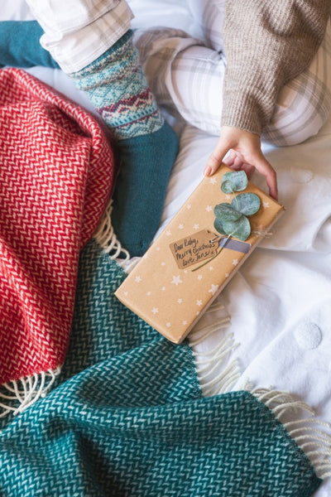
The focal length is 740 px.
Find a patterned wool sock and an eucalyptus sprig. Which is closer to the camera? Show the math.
Patterned wool sock: pixel (132, 141), depth ~ 114.9 cm
Eucalyptus sprig: pixel (237, 207), depth ~ 99.5 cm
Depths: 99.5 < 114.9
Closer: eucalyptus sprig
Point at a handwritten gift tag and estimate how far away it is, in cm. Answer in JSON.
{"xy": [194, 248], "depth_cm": 99.4}
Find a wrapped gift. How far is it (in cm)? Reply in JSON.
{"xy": [198, 254], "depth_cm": 99.2}
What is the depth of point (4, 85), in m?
1.160
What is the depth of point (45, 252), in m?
1.018
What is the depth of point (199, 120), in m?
1.157
